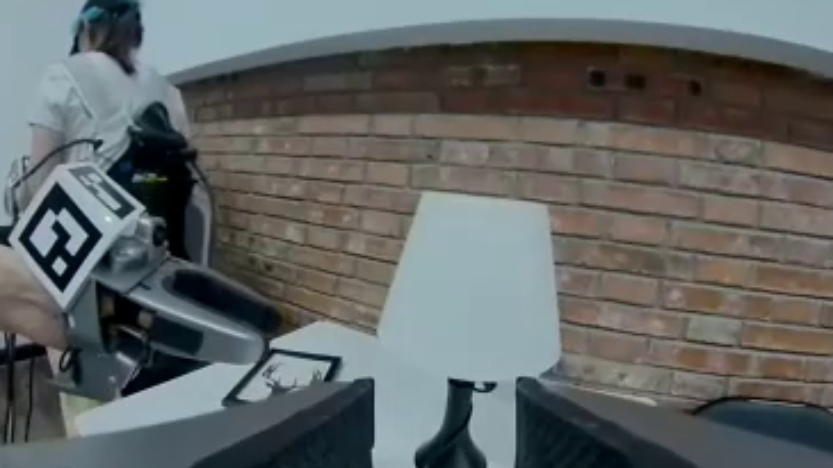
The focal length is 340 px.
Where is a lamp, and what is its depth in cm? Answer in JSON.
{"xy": [473, 293], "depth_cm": 32.5}
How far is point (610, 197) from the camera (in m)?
0.62
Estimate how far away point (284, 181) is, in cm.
90.5
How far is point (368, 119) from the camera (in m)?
0.81
